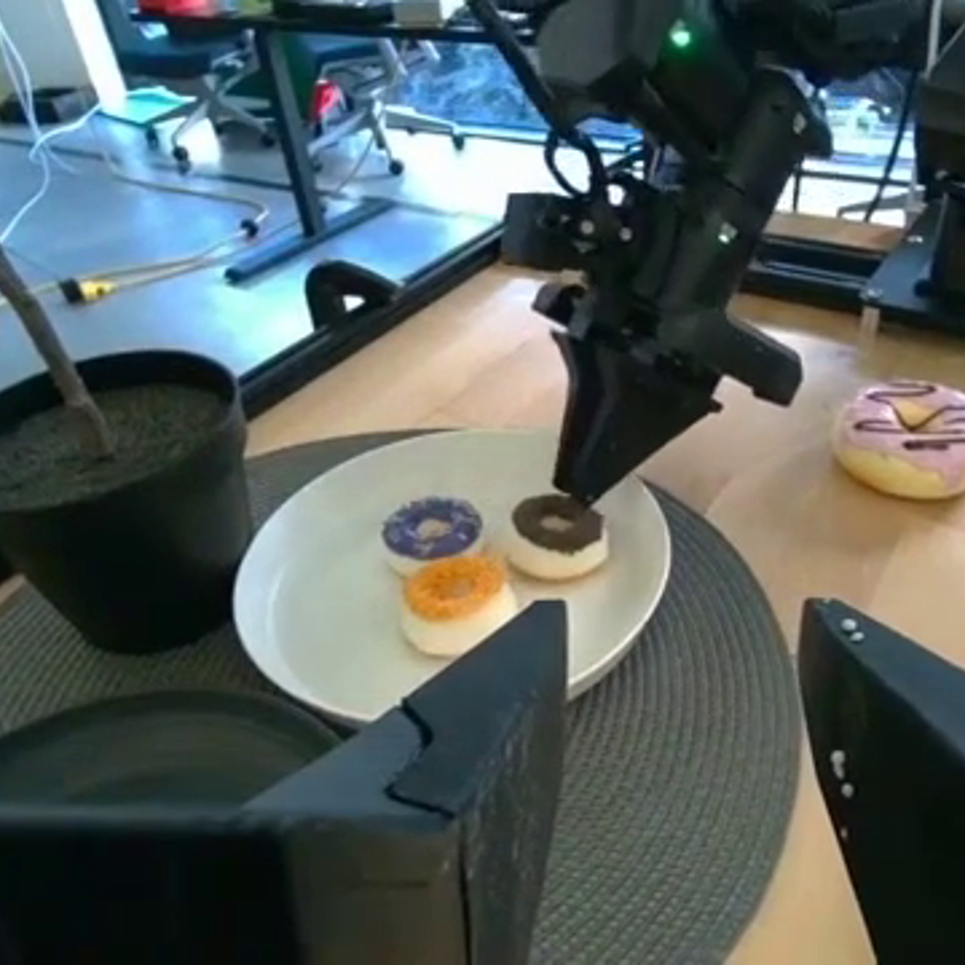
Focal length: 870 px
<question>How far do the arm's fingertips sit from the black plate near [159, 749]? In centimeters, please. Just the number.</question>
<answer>28.5</answer>
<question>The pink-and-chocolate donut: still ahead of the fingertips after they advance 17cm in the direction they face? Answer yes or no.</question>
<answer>Yes</answer>
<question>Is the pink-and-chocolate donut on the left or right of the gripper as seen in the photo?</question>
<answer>right</answer>
